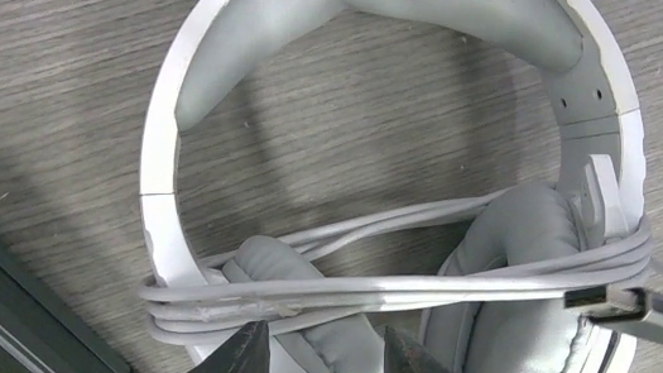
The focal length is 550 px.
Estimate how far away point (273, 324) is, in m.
0.154
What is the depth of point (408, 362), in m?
0.109
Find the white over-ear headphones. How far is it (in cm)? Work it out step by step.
Location: (558, 237)
Endpoints: (149, 249), (651, 249)
Size in pixels = 651 - 149 = 502 px
Actual size: about 15.2 cm
Distance = focal length * actual size / size in pixels = 550 * 15.2 / 502 = 16.7 cm
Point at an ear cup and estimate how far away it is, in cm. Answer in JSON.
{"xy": [339, 348], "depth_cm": 15.7}
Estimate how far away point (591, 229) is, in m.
0.176
